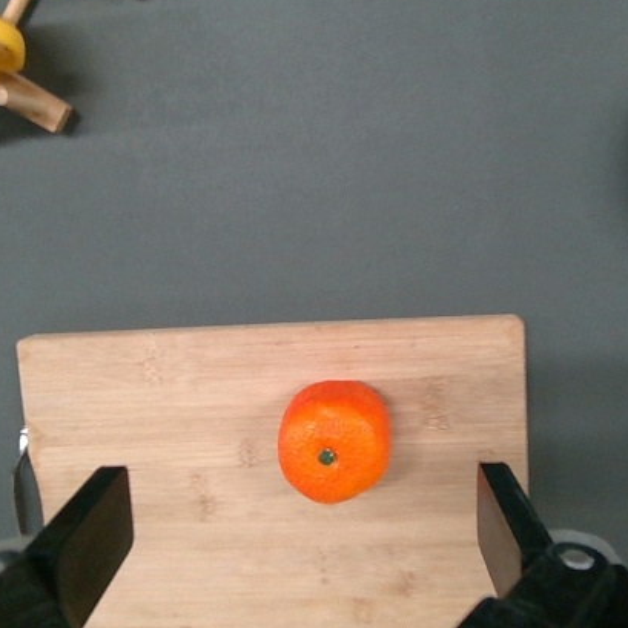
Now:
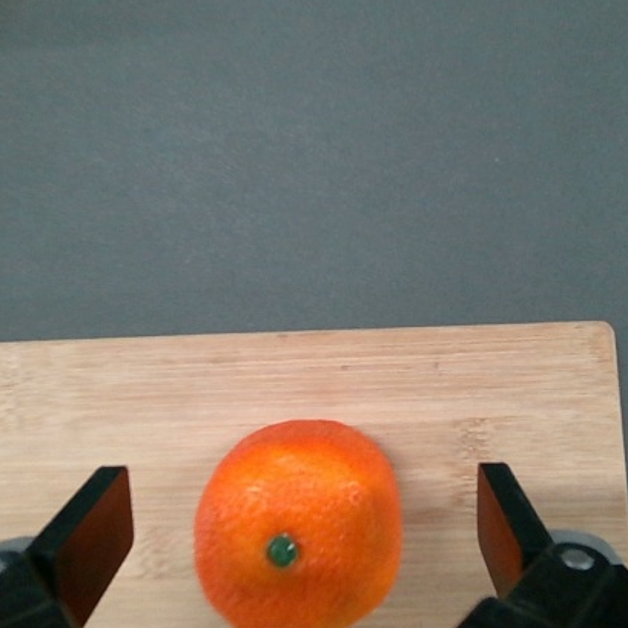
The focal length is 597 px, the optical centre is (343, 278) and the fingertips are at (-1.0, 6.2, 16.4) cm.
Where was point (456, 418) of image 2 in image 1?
[424, 376]
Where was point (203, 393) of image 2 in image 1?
[271, 363]
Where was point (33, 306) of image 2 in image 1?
[157, 306]
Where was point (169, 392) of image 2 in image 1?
[250, 362]
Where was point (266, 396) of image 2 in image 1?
[310, 364]
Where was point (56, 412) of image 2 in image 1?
[181, 374]
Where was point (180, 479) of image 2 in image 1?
[260, 412]
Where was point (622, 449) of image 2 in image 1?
[524, 393]
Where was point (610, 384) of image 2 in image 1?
[518, 356]
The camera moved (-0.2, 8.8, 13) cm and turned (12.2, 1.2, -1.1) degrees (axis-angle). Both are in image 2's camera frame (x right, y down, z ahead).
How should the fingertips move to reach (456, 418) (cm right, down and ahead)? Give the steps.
Match in image 1: (424, 376)
Lens distortion: small
Corrected for the turn = (424, 376) rotated by (-12.2, -1.2, 1.1) degrees = (413, 515)
Shift in y = 515 - 418 = 97 px
Pixels from centre = 515 - 278 = 237 px
Depth = (focal length * move down - pixels from centre * move ahead) / shift = (597 * 8.8 - 237 * 13) / 97 = (5253.6 - 3081) / 97 = 2172.6 / 97 = 22.4 cm
Right of the camera = (x - centre x) * depth / focal length = (456 - 343) * 22.4 / 597 = 4.2 cm
Down from the camera = (y - centre y) * depth / focal length = (418 - 278) * 22.4 / 597 = 5.3 cm
From the fingertips = (right, down, depth) - fingertips = (4.2, 5.3, 22.4) - (-1.0, 6.2, 16.4) = (5.2, -0.9, 6.0) cm
Is that point where the fingertips would close? no
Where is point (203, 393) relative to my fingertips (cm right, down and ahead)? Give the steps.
Match in image 1: (271, 363)
Lens distortion: small
Corrected for the turn = (271, 363) rotated by (-12.2, -1.2, 1.1) degrees = (251, 498)
Shift in y = 498 - 393 = 105 px
Pixels from centre = 498 - 278 = 220 px
Depth = (focal length * move down - pixels from centre * move ahead) / shift = (597 * 8.8 - 220 * 13) / 105 = (5253.6 - 2860) / 105 = 2393.6 / 105 = 22.8 cm
Right of the camera = (x - centre x) * depth / focal length = (203 - 343) * 22.8 / 597 = -5.3 cm
Down from the camera = (y - centre y) * depth / focal length = (393 - 278) * 22.8 / 597 = 4.4 cm
From the fingertips = (right, down, depth) - fingertips = (-5.3, 4.4, 22.8) - (-1.0, 6.2, 16.4) = (-4.3, -1.8, 6.4) cm
Is that point where the fingertips would close? no
